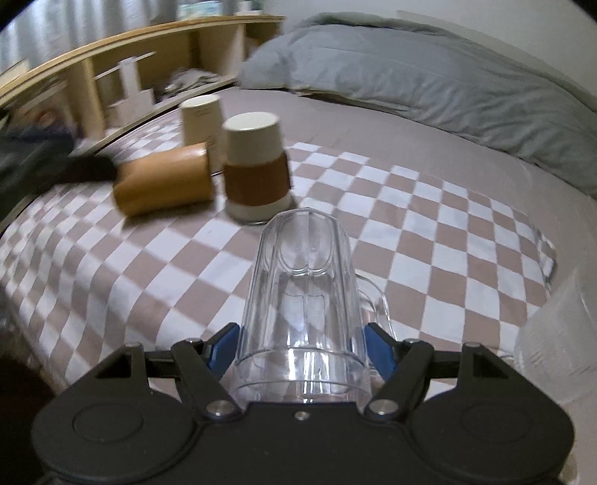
Of the point at x=374, y=197 and the point at x=409, y=53, the one nearer the lens is the point at x=374, y=197.
The vector from the point at x=219, y=322 to the point at x=409, y=53 has a length of 101.1 cm.
A straight line from the point at x=378, y=137 to the point at x=134, y=309 would be 66.0 cm long.
Looking through the camera, the point at x=219, y=322 is about 21.2 cm away.
Measured from the camera, the point at x=478, y=214 is 31.1 cm away.
